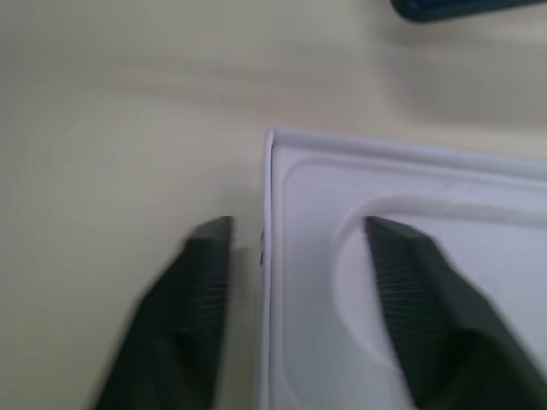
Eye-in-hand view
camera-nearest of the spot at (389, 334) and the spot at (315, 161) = the spot at (389, 334)
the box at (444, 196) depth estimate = 12.2 centimeters
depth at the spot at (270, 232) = 10.0 centimeters
